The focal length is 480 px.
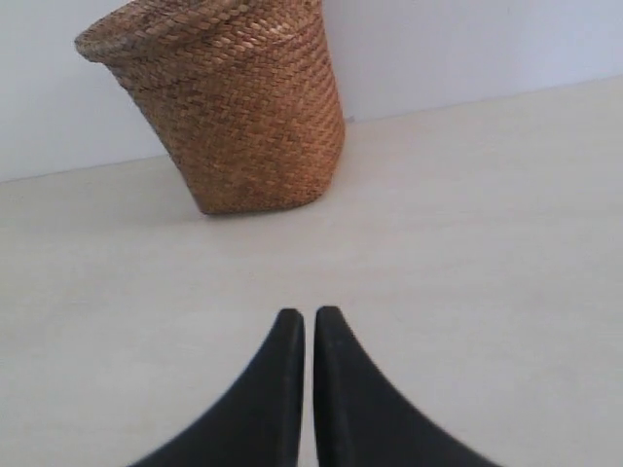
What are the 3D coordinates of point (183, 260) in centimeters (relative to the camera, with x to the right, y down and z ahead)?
(-14.0, 5.2, 53.1)

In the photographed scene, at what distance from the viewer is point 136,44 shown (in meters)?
0.401

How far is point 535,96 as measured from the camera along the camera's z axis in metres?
0.583

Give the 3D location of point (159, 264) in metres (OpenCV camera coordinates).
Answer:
(-0.170, 0.057, 0.541)

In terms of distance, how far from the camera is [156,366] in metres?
0.407

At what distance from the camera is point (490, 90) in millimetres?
604

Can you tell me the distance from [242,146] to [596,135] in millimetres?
352

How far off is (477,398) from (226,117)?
1.051 feet

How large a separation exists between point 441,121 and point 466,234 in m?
0.234

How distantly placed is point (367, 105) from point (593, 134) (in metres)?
0.277

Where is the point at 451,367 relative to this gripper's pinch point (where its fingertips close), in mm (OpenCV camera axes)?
(94, 70, 200)

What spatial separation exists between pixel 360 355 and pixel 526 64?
57.8 cm

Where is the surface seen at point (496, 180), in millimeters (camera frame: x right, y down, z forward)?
(183, -32, 472)

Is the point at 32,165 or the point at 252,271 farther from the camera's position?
the point at 32,165

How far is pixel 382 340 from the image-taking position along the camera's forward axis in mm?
356

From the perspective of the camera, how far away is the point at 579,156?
1.520ft

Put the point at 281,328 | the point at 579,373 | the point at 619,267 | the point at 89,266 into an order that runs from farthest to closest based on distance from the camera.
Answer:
the point at 89,266 → the point at 619,267 → the point at 579,373 → the point at 281,328

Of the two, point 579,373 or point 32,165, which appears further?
point 32,165

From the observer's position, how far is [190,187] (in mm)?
560

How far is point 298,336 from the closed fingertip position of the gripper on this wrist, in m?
0.021

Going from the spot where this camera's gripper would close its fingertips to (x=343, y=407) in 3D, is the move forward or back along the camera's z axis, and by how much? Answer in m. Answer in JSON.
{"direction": "back", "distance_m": 0.046}

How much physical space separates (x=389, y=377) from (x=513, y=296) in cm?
11.0

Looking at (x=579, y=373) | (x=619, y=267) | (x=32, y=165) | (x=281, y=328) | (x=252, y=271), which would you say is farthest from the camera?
(x=32, y=165)

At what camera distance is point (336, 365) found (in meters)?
0.087

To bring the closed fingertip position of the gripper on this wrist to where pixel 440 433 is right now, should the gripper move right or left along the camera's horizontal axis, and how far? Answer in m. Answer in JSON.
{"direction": "right", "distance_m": 0.019}

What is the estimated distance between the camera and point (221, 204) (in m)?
0.555

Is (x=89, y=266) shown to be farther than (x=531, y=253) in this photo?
Yes
